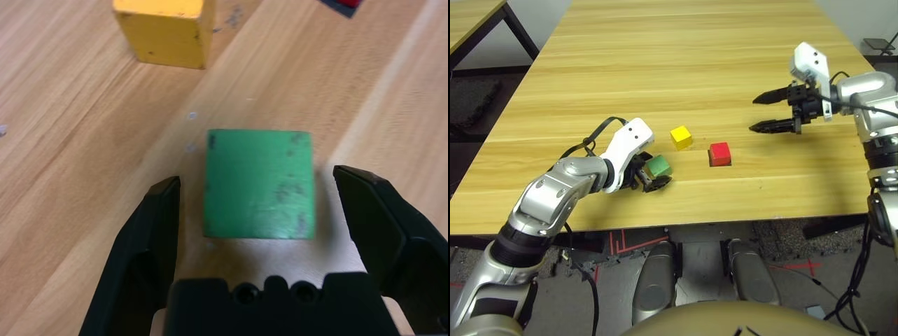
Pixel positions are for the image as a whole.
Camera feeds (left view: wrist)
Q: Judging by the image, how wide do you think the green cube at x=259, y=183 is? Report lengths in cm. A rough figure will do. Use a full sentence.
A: For the green cube at x=259, y=183, the width is 4 centimeters.
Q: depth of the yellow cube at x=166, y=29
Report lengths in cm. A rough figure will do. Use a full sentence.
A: Judging by eye, the yellow cube at x=166, y=29 is 12 centimeters from the camera.
